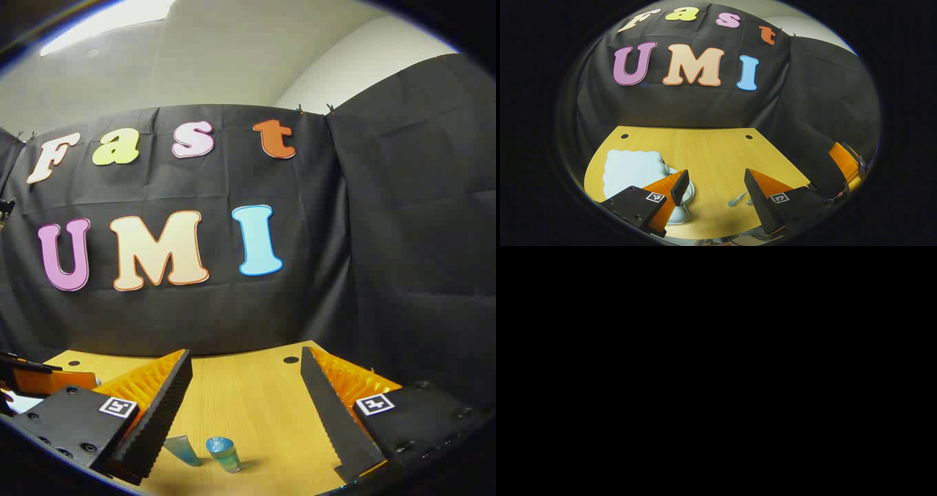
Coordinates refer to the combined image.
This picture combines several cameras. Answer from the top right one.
Between the black cloth wall at 705,106 and the wooden table at 711,150, the distance is 0.308 metres.
Out of the wooden table at 711,150 and the black cloth wall at 705,106, the one further from the camera is the black cloth wall.
From the camera, the spot at pixel 693,130 is more distant than the spot at pixel 669,190 by 0.637 metres.
The direct distance between the spot at pixel 738,99 and the spot at pixel 758,140 works out to 0.357 metres.
From where the picture was taken, the spot at pixel 673,158 is about 0.454 metres away.
Between the spot at pixel 639,82 and the spot at pixel 669,190, the distance is 0.638 metres.
Relative to the camera, the spot at pixel 758,140 sits at a depth of 0.736 metres.
The spot at pixel 738,99 is at a depth of 0.696 metres.
